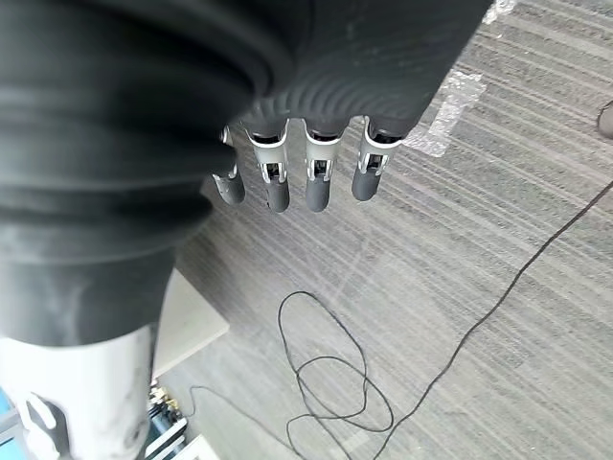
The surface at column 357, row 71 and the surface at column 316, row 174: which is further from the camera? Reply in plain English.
The more distant is the surface at column 316, row 174.
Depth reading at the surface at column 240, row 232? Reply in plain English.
Estimated at 1170mm.
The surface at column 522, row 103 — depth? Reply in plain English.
It's about 538mm away.
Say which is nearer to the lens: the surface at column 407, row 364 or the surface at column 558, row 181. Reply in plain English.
Going with the surface at column 558, row 181.
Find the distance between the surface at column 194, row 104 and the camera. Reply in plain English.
Depth: 60mm.
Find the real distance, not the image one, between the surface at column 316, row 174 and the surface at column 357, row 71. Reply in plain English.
My estimate is 67mm.
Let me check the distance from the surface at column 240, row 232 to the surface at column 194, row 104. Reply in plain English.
Somewhere around 1125mm.
